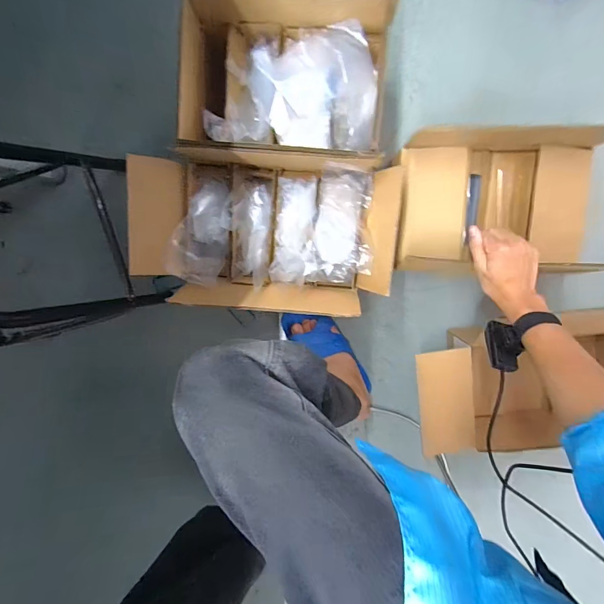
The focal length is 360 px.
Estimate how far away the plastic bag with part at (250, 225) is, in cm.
62.5
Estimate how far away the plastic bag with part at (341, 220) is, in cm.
60.1
